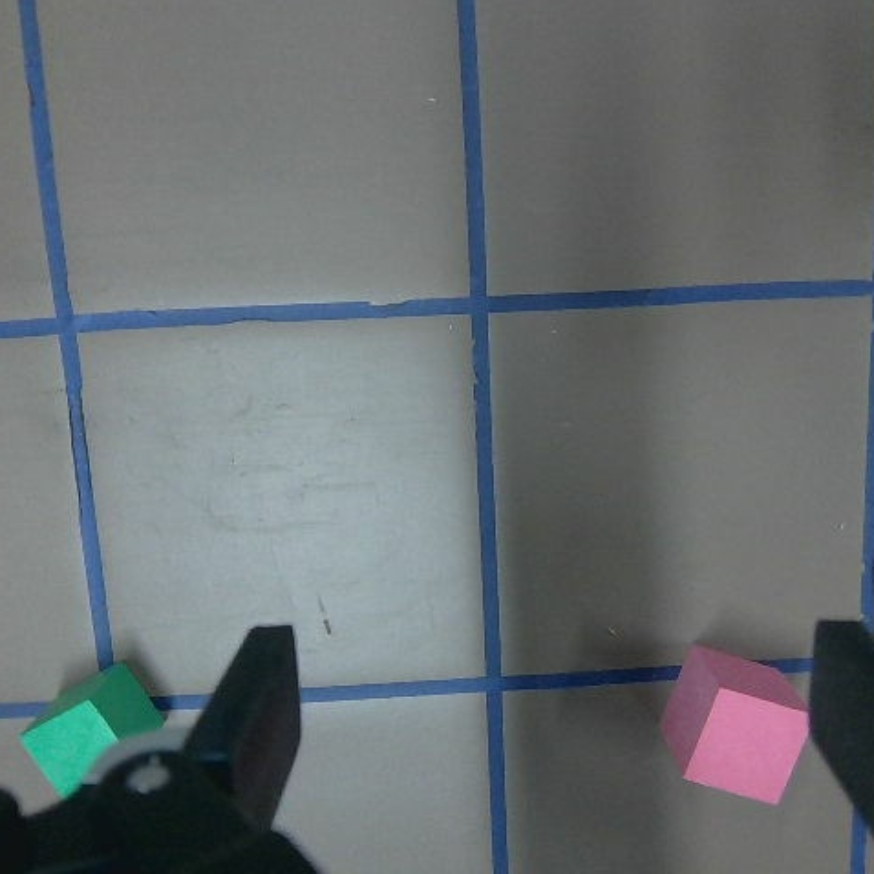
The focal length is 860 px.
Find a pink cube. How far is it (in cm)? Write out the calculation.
Pixel: (735, 717)
Edges: (667, 703), (801, 747)
Size in the image = sqrt((801 - 667)^2 + (747 - 703)^2) = 141 px
True size: about 8.3 cm
Distance = focal length * true size / size in the image = 860 * 8.3 / 141 = 50.6 cm
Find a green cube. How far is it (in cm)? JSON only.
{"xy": [105, 708], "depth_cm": 50.2}
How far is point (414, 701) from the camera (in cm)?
54.6
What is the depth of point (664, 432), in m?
0.521
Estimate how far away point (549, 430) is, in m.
0.518
